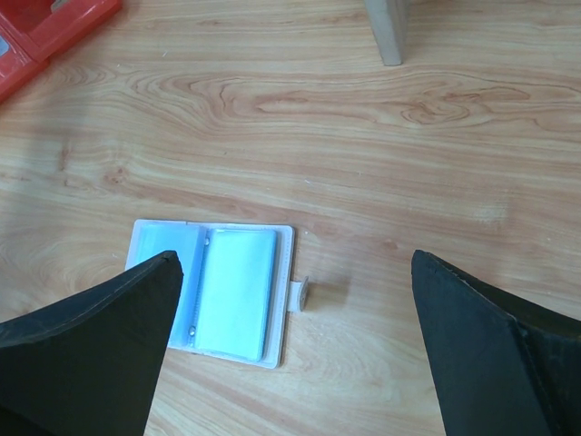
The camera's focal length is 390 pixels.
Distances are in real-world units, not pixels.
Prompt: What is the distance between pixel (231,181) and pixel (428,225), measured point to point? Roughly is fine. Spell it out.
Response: Seventeen centimetres

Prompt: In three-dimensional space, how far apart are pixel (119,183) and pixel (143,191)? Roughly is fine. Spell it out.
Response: Four centimetres

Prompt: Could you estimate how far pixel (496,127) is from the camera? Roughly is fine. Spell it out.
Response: Twenty-six centimetres

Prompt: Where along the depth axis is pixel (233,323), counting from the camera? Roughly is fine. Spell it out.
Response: Twenty-nine centimetres

